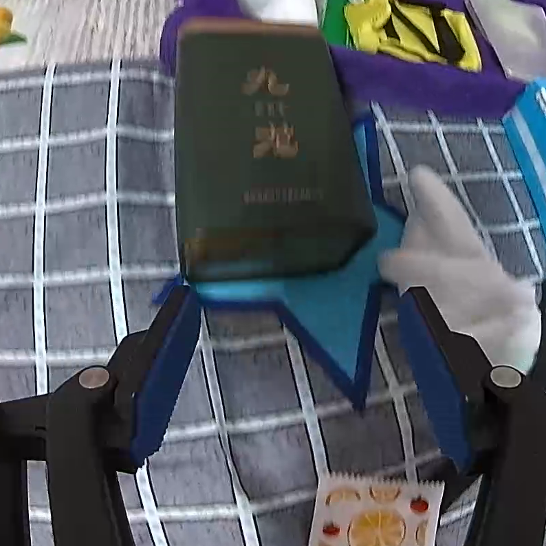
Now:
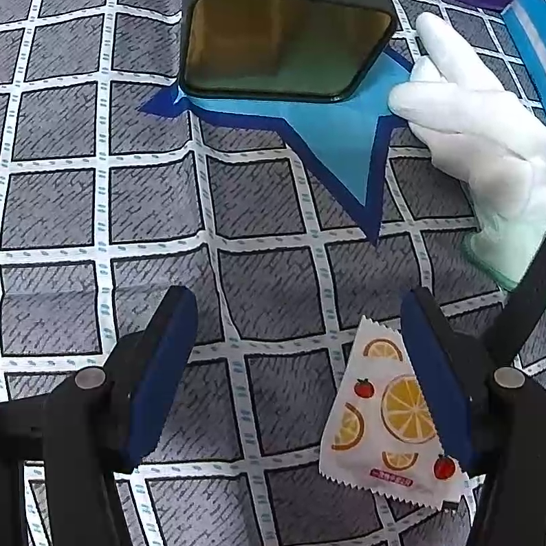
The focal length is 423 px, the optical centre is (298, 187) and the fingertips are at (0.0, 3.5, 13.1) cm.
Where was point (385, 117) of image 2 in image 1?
[376, 286]
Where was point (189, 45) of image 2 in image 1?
[187, 239]
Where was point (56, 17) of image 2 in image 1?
[62, 202]
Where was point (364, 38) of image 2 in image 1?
[352, 224]
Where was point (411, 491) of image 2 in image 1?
out of view
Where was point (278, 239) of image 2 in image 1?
[278, 416]
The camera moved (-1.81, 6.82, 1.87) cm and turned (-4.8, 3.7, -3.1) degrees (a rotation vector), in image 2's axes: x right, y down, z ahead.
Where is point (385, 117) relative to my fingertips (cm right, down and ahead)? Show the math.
Same point in image 1: (376, 286)
Lens distortion: small
Corrected for the turn = (376, 286) rotated by (4.8, -3.7, 3.1) degrees = (343, 252)
Parallax in y = 252 − 117 = 135 px
Pixels from centre = 252 − 187 = 65 px
Depth = (focal length × move down − pixels from centre × move ahead) / parallax = (423 × 6.82 − 65 × 1.87) / 135 = (2884.86 − 121.55) / 135 = 2763.31 / 135 = 20.5 cm
Right of the camera = (x − centre x) × depth / focal length = (385 − 298) × 20.5 / 423 = 4.2 cm
Down from the camera = (y − centre y) × depth / focal length = (117 − 187) × 20.5 / 423 = -3.4 cm
From the fingertips = (right, down, depth) − fingertips = (4.2, -3.4, 20.5) − (0.0, 3.5, 13.1) = (4.2, -6.9, 7.4) cm
Would closing now pinch that exact spot? no
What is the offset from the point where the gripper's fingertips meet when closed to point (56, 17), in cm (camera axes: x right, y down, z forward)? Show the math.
Same point in image 1: (62, 202)
Lens distortion: too large to triangulate
Depth by eye ≈ 17.0 cm
Right of the camera ≈ -11.9 cm
Down from the camera ≈ -8.3 cm
From the fingertips = (right, down, depth) − fingertips = (-11.9, -8.3, 17.0) − (0.0, 3.5, 13.1) = (-11.9, -11.8, 3.9) cm
Would closing now pinch that exact spot? no
